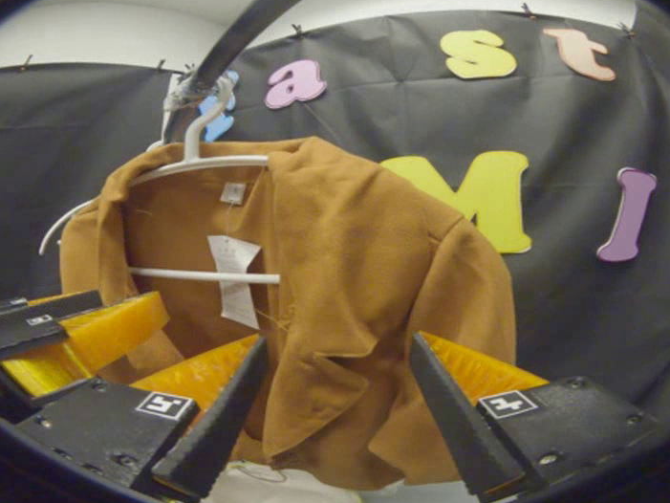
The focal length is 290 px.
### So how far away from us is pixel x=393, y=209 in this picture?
About 152 mm

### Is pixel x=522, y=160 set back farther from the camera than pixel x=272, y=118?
No

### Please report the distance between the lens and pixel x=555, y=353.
About 559 mm

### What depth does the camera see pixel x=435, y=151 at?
About 609 mm

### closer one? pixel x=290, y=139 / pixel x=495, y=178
Pixel x=495, y=178

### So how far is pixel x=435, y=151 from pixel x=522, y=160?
About 213 mm

